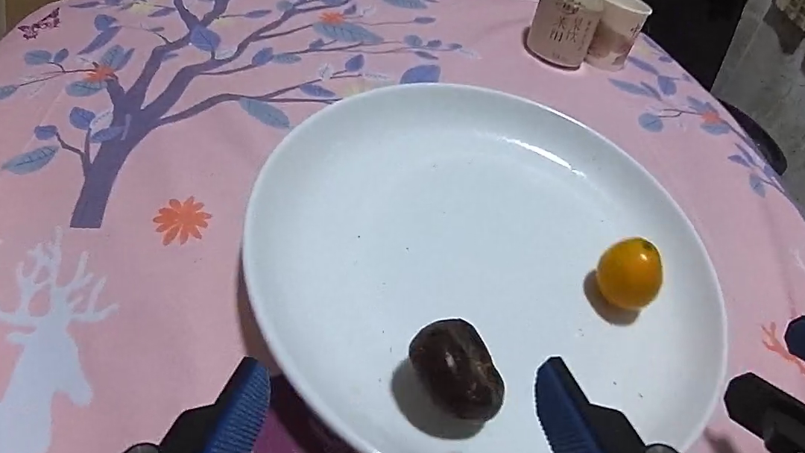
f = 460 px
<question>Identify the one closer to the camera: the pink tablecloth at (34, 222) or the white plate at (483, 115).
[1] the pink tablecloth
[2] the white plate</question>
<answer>[1]</answer>
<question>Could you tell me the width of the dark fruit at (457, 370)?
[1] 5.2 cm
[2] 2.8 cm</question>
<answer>[2]</answer>
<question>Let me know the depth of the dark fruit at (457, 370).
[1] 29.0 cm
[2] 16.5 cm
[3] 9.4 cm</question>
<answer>[2]</answer>
